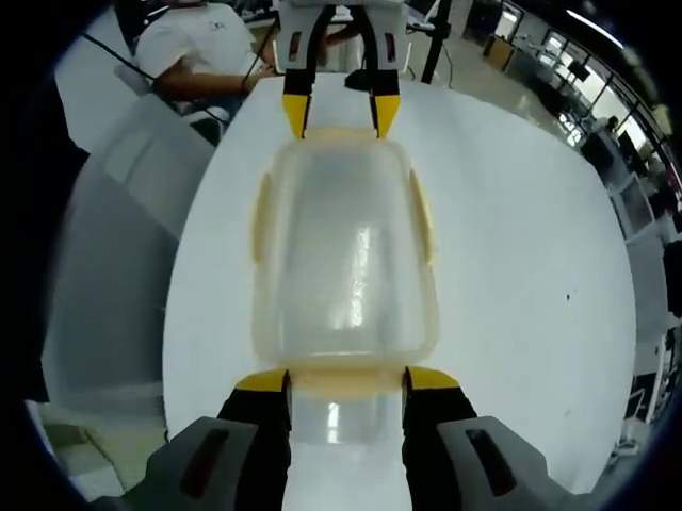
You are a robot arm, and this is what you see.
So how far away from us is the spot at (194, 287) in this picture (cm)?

roughly 22 cm

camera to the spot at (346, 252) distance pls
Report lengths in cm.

roughly 20 cm

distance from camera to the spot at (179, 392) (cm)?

roughly 18 cm

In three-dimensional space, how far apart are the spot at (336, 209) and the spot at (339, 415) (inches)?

roughly 8 in

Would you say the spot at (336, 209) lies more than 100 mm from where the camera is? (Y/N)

Y

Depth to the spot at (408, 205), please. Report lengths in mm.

roughly 212 mm

